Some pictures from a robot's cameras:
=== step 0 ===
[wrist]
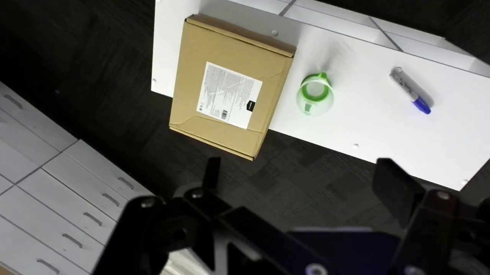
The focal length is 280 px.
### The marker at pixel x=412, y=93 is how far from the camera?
64.8 centimetres.

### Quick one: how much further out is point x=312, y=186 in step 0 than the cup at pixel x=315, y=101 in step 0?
94.4 centimetres.

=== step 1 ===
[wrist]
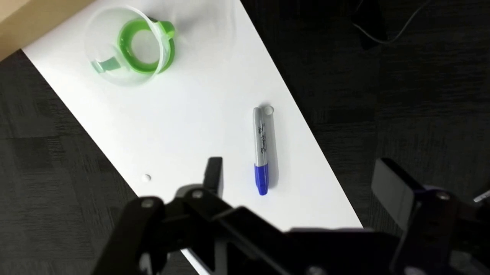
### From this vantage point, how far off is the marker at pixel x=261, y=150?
40.5 centimetres.

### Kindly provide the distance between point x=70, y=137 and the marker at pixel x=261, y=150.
101.8 centimetres.

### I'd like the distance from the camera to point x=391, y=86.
95.2 centimetres.

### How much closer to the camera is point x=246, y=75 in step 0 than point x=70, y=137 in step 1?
47.1 centimetres.

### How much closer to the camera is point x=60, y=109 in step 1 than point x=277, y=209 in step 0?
74.0 centimetres.

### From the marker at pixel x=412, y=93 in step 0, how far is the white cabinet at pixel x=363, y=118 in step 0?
12.3 centimetres.

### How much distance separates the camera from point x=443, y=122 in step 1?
98.0 centimetres.

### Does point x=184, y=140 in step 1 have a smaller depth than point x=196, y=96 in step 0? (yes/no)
Yes.

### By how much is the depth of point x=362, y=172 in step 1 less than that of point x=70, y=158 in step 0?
60.6 centimetres.

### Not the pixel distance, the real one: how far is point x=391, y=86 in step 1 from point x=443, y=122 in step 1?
22.9 centimetres.

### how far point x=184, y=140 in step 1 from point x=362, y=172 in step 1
83.9 centimetres.

